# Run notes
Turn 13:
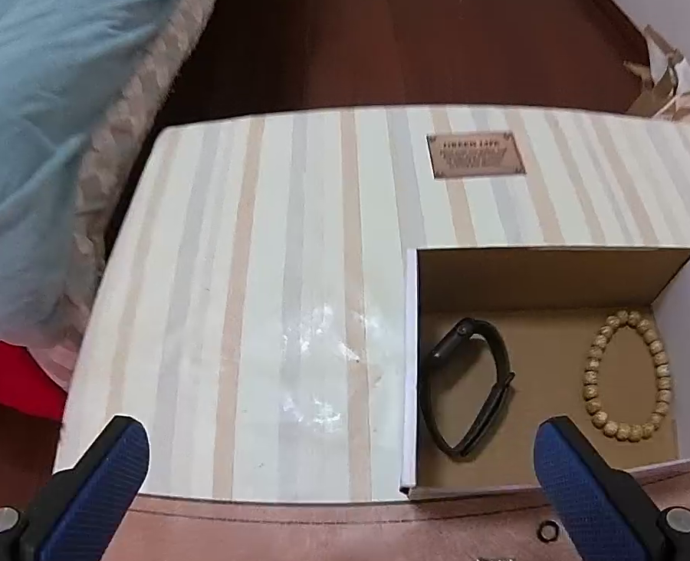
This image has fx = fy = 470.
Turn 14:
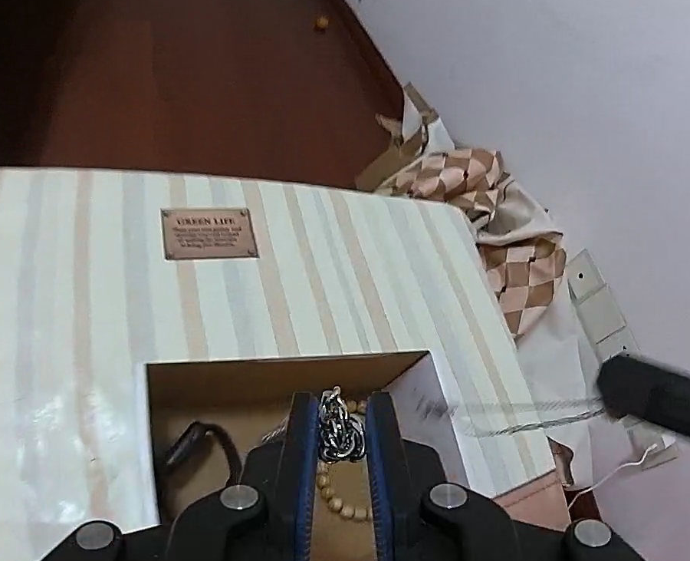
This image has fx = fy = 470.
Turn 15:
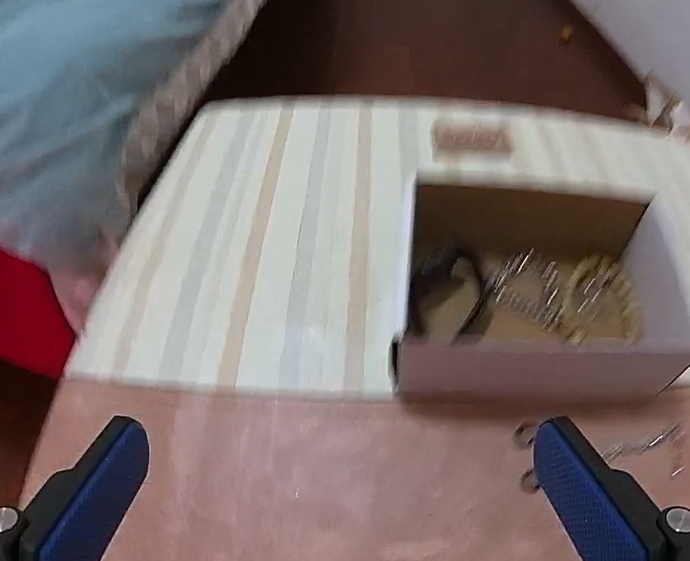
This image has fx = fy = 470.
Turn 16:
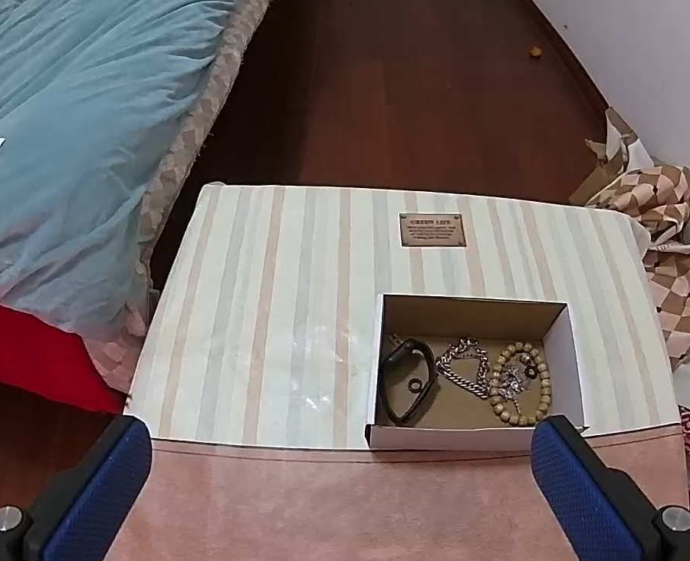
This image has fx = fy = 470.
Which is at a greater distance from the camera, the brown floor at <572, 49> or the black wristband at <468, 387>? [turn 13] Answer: The brown floor
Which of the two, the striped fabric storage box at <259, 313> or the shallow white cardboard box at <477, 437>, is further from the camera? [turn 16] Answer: The striped fabric storage box
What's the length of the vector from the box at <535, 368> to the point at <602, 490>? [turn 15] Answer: 169 mm
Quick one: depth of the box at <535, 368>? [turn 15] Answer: 236 mm
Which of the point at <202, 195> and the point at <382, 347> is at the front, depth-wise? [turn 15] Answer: The point at <382, 347>
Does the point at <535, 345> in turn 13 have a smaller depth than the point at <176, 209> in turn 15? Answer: Yes
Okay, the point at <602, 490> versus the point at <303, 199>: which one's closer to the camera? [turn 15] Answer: The point at <602, 490>
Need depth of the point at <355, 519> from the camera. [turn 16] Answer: 367 mm
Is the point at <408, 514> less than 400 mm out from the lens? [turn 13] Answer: Yes
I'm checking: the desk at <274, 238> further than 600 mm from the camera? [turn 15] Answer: No
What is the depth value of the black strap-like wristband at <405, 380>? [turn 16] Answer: 437 mm
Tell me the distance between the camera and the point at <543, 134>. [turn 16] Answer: 1343 mm
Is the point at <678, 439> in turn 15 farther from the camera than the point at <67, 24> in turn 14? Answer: No
